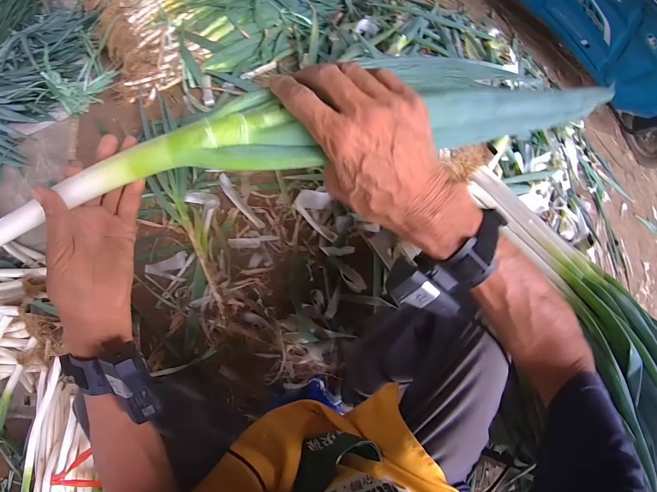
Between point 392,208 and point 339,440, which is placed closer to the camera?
point 392,208

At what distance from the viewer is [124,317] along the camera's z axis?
0.235 meters

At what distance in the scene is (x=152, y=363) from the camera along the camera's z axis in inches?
28.47

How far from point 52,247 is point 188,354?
2.095ft

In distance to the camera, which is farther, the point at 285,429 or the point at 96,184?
the point at 285,429

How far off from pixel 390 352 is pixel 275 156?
1.666 ft

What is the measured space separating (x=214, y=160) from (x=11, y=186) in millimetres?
1304

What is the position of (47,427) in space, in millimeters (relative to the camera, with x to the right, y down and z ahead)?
(-528, 381, 412)

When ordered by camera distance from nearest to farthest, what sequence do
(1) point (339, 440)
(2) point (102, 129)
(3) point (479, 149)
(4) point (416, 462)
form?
(4) point (416, 462) < (1) point (339, 440) < (3) point (479, 149) < (2) point (102, 129)

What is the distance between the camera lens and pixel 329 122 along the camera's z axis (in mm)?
206

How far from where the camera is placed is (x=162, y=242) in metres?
0.855

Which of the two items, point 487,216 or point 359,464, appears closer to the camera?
point 487,216

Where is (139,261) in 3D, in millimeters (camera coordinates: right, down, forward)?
(-525, 48, 830)

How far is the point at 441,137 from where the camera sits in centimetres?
27.0

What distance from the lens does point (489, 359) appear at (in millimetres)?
393

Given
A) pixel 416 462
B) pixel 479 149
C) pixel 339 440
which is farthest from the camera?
pixel 479 149

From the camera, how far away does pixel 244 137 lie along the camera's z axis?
231 millimetres

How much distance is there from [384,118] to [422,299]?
149 mm

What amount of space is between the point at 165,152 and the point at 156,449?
27.5 cm

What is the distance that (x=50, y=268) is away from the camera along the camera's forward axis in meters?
0.189

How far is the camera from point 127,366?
196 millimetres

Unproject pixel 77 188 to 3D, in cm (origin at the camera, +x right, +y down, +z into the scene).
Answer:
(-19.3, -4.5, 20.4)

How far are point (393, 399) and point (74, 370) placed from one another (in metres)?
0.436
